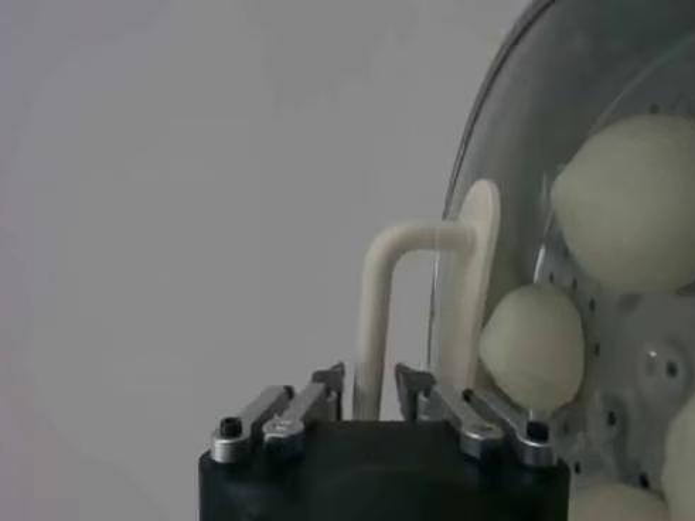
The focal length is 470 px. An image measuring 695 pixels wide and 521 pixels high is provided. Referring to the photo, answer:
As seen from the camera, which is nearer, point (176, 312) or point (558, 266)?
point (558, 266)

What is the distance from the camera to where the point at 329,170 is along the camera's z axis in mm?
521

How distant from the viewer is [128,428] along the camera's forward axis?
1.781ft

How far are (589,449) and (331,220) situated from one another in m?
0.346

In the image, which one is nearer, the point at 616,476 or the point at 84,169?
the point at 616,476

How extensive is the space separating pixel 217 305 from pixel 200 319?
0.085 ft

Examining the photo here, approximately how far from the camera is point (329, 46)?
50.7 cm

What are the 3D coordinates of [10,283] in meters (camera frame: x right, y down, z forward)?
(-0.374, 0.026, 0.517)

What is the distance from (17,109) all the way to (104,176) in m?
0.111

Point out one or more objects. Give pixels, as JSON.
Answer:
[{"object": "white lid handle", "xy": [381, 303]}]

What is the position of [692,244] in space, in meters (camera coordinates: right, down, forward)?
(0.136, -0.006, 0.180)

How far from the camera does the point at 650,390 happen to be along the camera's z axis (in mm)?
217

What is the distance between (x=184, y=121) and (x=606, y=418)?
1.557ft

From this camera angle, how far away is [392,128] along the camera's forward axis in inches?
20.36

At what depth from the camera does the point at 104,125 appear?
50.7 centimetres

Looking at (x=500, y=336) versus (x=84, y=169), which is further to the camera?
(x=84, y=169)

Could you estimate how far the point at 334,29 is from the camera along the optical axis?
50.5 cm

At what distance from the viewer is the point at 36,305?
521 millimetres
